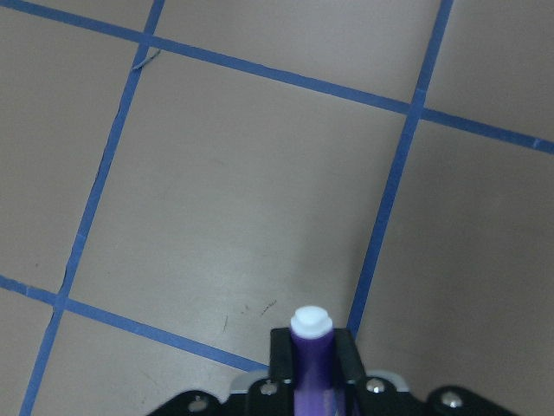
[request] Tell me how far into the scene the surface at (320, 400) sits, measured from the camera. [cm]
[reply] The surface at (320, 400) sits about 13 cm away.
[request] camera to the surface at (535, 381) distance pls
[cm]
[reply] 32 cm.
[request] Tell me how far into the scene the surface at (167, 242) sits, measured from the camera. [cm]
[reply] The surface at (167, 242) sits about 34 cm away.
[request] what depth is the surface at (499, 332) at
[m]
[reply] Roughly 0.32 m from the viewpoint.
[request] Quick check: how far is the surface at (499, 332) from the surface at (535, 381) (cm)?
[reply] My estimate is 5 cm.
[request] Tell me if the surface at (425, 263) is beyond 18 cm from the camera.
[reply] yes
